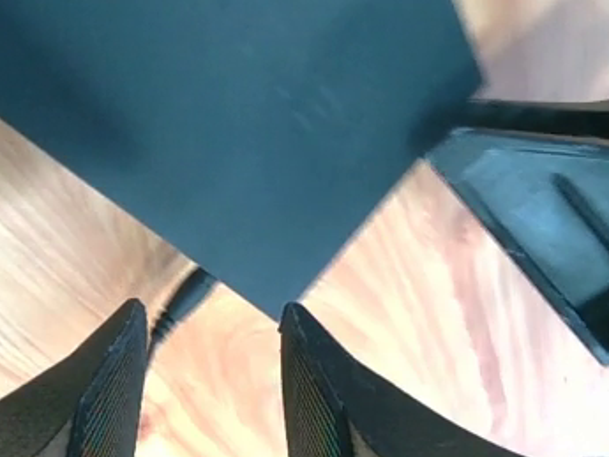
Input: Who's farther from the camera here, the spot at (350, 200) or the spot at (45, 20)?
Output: spot at (350, 200)
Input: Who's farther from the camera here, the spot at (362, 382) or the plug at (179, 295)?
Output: plug at (179, 295)
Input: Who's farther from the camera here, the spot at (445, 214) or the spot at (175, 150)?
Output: spot at (445, 214)
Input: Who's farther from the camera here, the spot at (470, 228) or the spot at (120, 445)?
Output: spot at (470, 228)
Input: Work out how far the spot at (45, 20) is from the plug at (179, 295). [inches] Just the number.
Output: 3.8
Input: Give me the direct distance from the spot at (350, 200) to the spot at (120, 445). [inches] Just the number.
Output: 4.5
